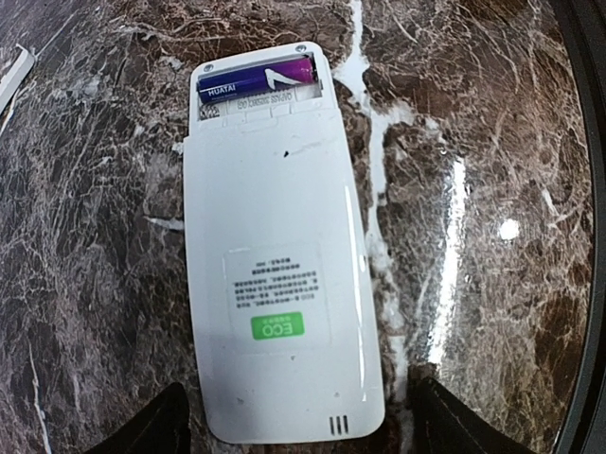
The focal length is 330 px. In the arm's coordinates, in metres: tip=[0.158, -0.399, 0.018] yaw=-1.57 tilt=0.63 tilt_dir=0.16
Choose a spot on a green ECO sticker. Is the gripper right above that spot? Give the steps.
Green ECO sticker: pixel (280, 325)
Where the gripper would land: (302, 400)
Error right in the picture: about -0.005 m
Error up in the picture: about 0.026 m
Picture right, in the arm's axes = (cos(yaw), sin(yaw)) = (cos(-1.57), sin(-1.57)) = (0.001, -1.000)
Picture up, in the arm's axes = (-sin(yaw), cos(yaw)) = (1.000, 0.001)
Move = error right * picture right + error up * picture up = -0.005 * (0.001, -1.000) + 0.026 * (1.000, 0.001) = (0.026, 0.005) m
Goal = tip + move = (0.158, -0.399) + (0.026, 0.005) = (0.184, -0.394) m
Length of the move = sqrt(0.026^2 + 0.005^2) = 0.026 m
Lined up (within 0.02 m)? 0.026 >= 0.02, so no
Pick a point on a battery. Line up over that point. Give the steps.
Battery: pixel (251, 80)
Where the gripper would land: (302, 400)
Error right in the picture: about -0.017 m
Error up in the picture: about 0.110 m
Picture right, in the arm's axes = (cos(yaw), sin(yaw)) = (cos(-1.57), sin(-1.57)) = (0.001, -1.000)
Picture up, in the arm's axes = (-sin(yaw), cos(yaw)) = (1.000, 0.001)
Move = error right * picture right + error up * picture up = -0.017 * (0.001, -1.000) + 0.110 * (1.000, 0.001) = (0.110, 0.017) m
Goal = tip + move = (0.158, -0.399) + (0.110, 0.017) = (0.268, -0.382) m
Length of the move = sqrt(0.110^2 + 0.017^2) = 0.111 m
Lined up already (within 0.02 m)? 0.111 >= 0.02, so no
